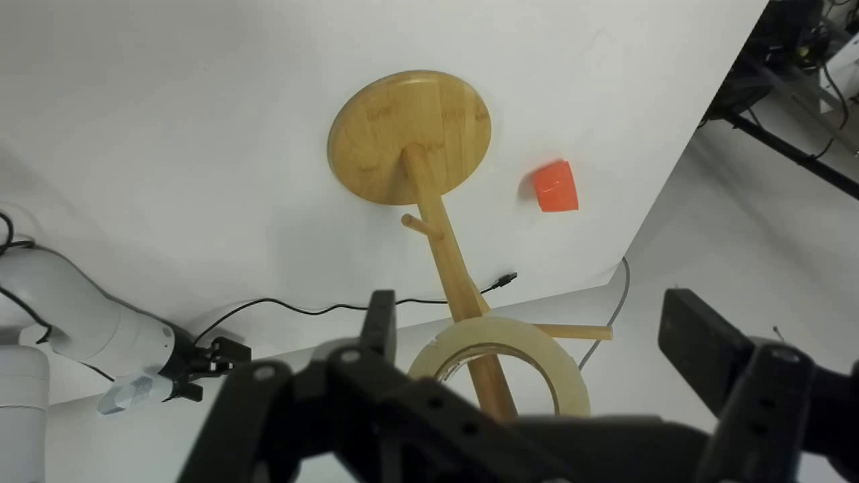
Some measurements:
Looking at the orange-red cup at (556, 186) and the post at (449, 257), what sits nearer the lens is the post.
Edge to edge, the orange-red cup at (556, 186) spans 4.6cm.
